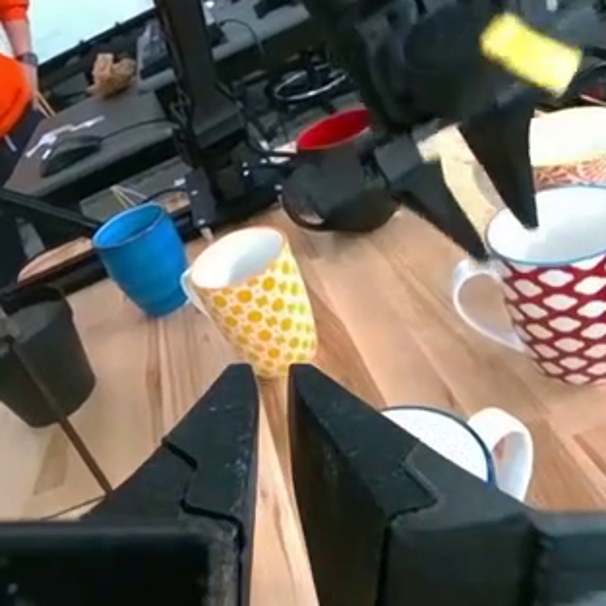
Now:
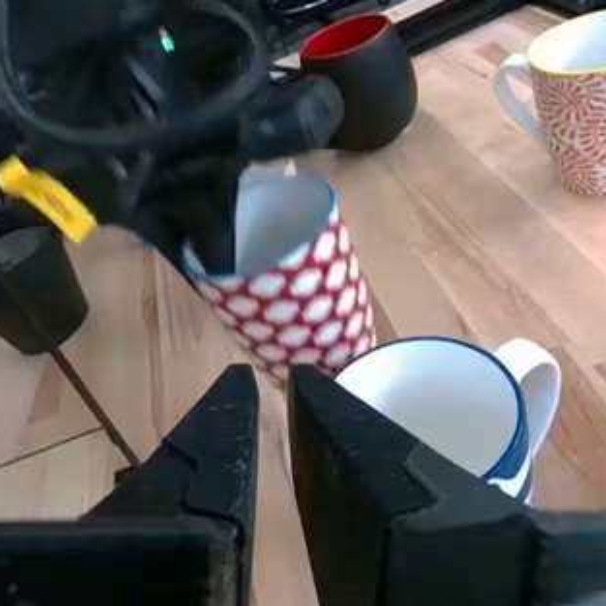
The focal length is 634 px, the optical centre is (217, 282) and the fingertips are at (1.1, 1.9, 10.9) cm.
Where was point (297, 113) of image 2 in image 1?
[295, 192]
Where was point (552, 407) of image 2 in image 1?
[526, 475]
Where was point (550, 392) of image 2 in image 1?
[523, 460]
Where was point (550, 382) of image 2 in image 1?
[522, 451]
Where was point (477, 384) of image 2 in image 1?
[451, 449]
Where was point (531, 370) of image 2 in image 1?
[502, 438]
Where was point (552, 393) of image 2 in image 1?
[525, 462]
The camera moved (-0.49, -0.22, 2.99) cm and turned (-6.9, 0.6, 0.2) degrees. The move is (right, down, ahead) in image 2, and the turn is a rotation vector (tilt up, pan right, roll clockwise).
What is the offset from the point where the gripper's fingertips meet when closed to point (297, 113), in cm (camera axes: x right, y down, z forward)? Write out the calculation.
Match in image 1: (295, 192)
Lens distortion: small
Without the rotation = (295, 192) rotated by (6.9, -0.6, -0.2) degrees = (290, 112)
Disparity in x = 290 - 297 = -7 px, too small to triangulate
Depth ≈ 26.0 cm
Right of the camera = (x - centre x) × depth / focal length = (297 - 217) × 26.0 / 634 = 3.3 cm
Down from the camera = (y - centre y) × depth / focal length = (113 - 282) × 26.0 / 634 = -6.9 cm
From the fingertips = (right, down, depth) - fingertips = (3.3, -6.9, 26.0) - (1.1, 1.9, 10.9) = (2.2, -8.8, 15.1) cm
Between the fingers? no
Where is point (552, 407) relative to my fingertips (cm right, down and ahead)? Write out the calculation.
Match in image 1: (526, 475)
Lens distortion: small
Without the rotation = (526, 475) rotated by (6.9, -0.6, -0.2) degrees = (510, 392)
Disparity in x = 510 - 552 = -42 px
Pixels from centre = 510 - 217 = 293 px
Depth = (focal length × move right - pixels from centre × move ahead) / disparity = (634 × (-0.49) - 293 × 2.99) / (-42) = (-310.66 - 876.07) / (-42) = -1186.73 / (-42) = 28.3 cm
Right of the camera ≈ 15.1 cm
Down from the camera ≈ 5.7 cm
From the fingertips = (right, down, depth) - fingertips = (15.1, 5.7, 28.3) - (1.1, 1.9, 10.9) = (14.0, 3.8, 17.4) cm
Between the fingers? no
